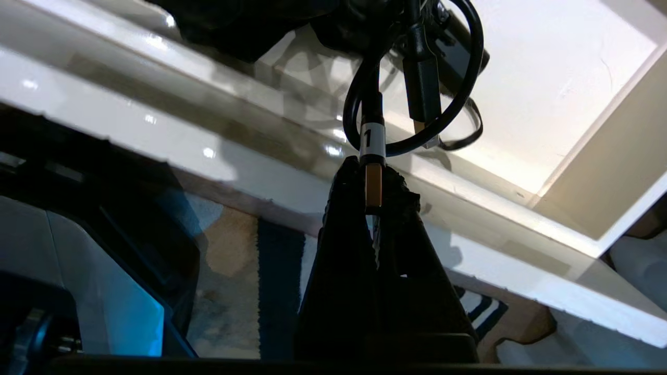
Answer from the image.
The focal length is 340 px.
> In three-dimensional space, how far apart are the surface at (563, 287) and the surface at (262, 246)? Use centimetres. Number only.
52.6
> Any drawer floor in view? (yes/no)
Yes.
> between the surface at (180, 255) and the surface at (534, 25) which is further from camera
surface at (180, 255)
